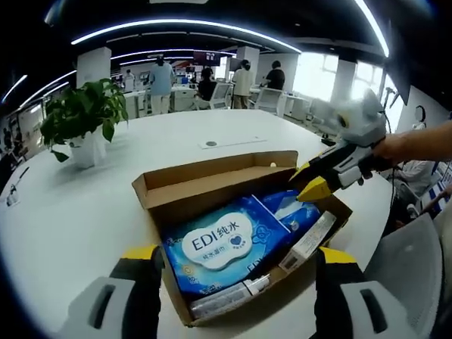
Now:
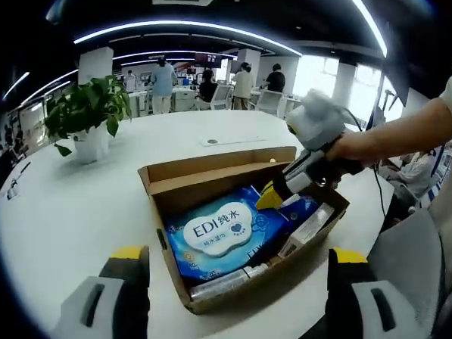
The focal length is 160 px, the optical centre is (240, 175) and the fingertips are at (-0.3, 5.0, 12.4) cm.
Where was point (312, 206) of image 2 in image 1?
[313, 214]
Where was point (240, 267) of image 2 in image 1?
[240, 280]
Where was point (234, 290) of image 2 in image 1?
[234, 304]
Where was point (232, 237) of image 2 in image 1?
[232, 250]
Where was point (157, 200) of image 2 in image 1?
[154, 211]
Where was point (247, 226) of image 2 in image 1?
[247, 238]
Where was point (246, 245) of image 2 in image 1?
[246, 258]
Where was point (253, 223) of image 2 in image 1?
[253, 235]
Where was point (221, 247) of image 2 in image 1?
[220, 261]
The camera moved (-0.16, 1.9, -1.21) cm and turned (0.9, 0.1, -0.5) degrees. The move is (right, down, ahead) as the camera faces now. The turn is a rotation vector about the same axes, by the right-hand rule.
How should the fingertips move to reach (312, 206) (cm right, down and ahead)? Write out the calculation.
In image 1: (313, 214)
Lens distortion: too large to triangulate
Depth ~ 26.9 cm
Right of the camera ~ 13.3 cm
Down from the camera ~ 5.6 cm
Offset = (right, down, depth) - fingertips = (13.3, 5.6, 26.9) - (-0.3, 5.0, 12.4) = (13.6, 0.6, 14.5) cm
Between the fingers? no
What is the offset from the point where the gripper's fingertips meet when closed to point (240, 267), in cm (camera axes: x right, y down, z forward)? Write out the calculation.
In image 1: (240, 280)
Lens distortion: too large to triangulate
Depth ~ 18.8 cm
Right of the camera ~ 0.0 cm
Down from the camera ~ 12.2 cm
Offset = (right, down, depth) - fingertips = (0.0, 12.2, 18.8) - (-0.3, 5.0, 12.4) = (0.3, 7.2, 6.4) cm
Between the fingers? no
